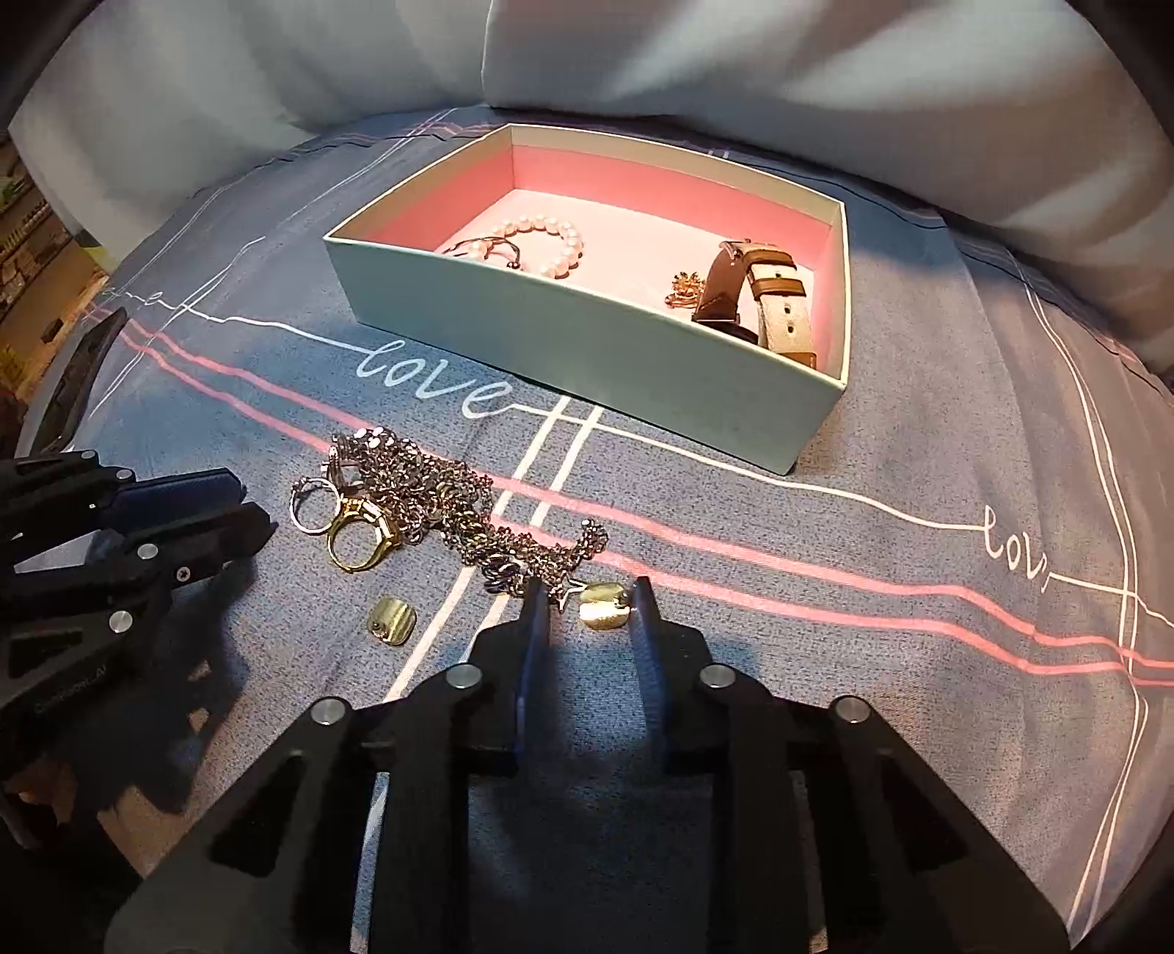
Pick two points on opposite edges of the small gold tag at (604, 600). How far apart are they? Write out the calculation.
Real size: about 1.3 cm
Edge pixels: (604, 583), (604, 630)
Size in the image = 630 - 583 = 47 px
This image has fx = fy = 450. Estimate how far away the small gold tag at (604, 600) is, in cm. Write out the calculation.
Depth = focal length * real size / size in the image = 450 * 1.3 / 47 = 12.4 cm
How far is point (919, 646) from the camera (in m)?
0.103
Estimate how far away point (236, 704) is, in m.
0.094
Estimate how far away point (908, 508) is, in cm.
13.3
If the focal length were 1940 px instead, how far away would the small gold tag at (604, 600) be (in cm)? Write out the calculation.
Depth = focal length * real size / size in the image = 1940 * 1.3 / 47 = 53.7 cm
